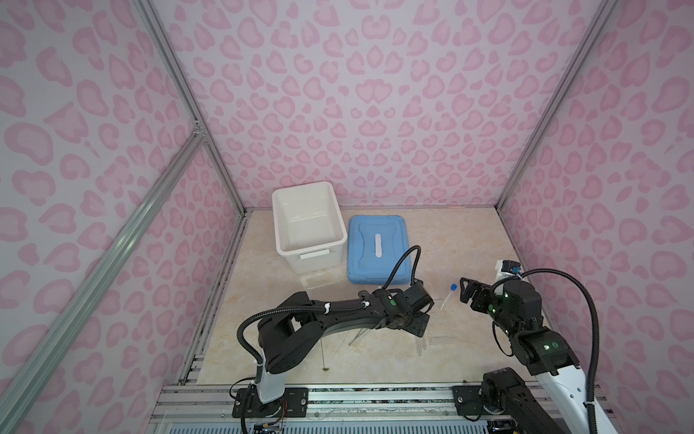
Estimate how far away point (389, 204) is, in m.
1.262
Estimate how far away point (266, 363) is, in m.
0.479
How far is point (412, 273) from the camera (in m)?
0.773
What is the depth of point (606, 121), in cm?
73.9
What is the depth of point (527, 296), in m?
0.528
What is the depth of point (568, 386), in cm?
46.3
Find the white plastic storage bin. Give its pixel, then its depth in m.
(309, 229), 1.154 m
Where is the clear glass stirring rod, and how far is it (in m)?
(343, 340), 0.863 m
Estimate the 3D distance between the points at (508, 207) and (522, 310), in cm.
82.3
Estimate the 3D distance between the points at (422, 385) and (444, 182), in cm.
78.8
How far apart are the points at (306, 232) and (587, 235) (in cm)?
96.3
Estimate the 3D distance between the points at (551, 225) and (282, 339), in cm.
97.5
